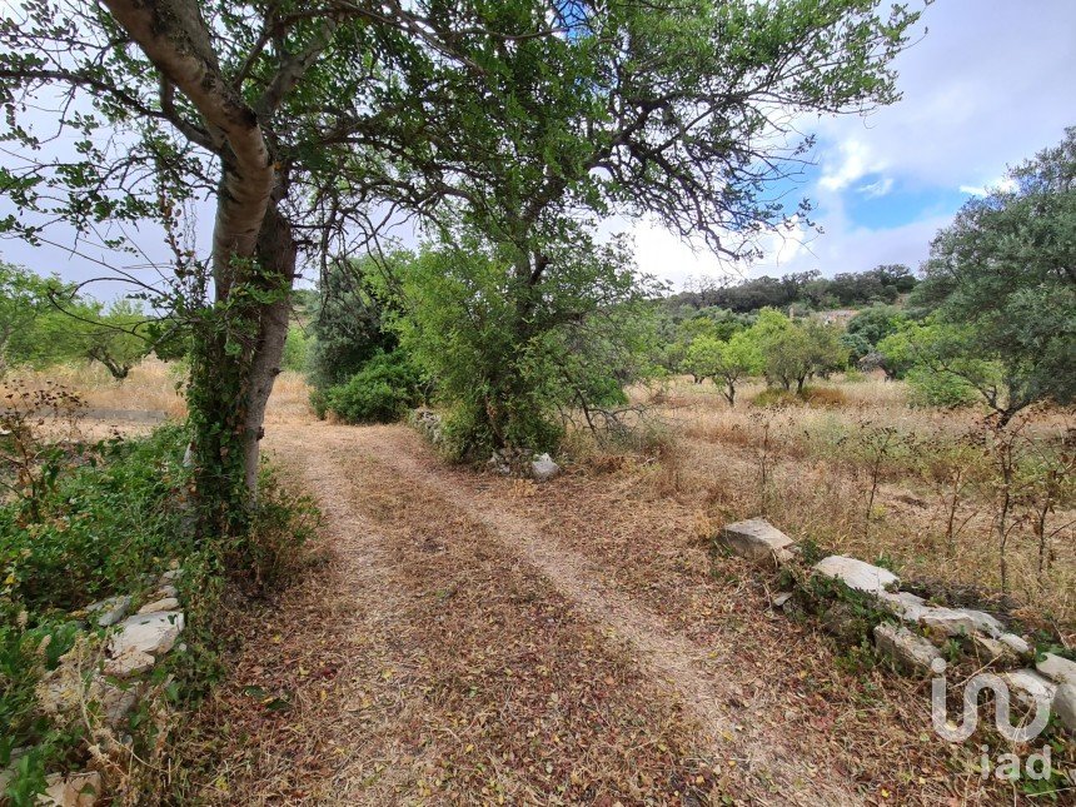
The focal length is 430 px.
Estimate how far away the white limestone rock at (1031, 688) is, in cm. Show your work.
Opposite edges: (1001, 676), (1056, 689)
Real span ≈ 30.4 cm
Apparent span = √((1056 − 1001)² + (689 − 676)²) = 57 px
Distance from the camera = focal length × real span / apparent span = 430 × 30.4 / 57 = 229.3 cm
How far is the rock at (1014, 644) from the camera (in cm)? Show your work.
Opposite edges: (1001, 632), (1029, 653)
Real span ≈ 20.4 cm
Apparent span = √((1029 − 1001)² + (653 − 632)²) = 35 px
Distance from the camera = focal length × real span / apparent span = 430 × 20.4 / 35 = 250.6 cm
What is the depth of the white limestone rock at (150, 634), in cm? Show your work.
Opposite edges: (111, 635), (183, 630)
Real span ≈ 38.5 cm
Apparent span = √((183 − 111)² + (635 − 630)²) = 72 px
Distance from the camera = focal length × real span / apparent span = 430 × 38.5 / 72 = 229.9 cm
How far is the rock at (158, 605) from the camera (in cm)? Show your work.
Opposite edges: (138, 609), (178, 604)
Real span ≈ 24.5 cm
Apparent span = √((178 − 138)² + (609 − 604)²) = 40 px
Distance from the camera = focal length × real span / apparent span = 430 × 24.5 / 40 = 263.4 cm
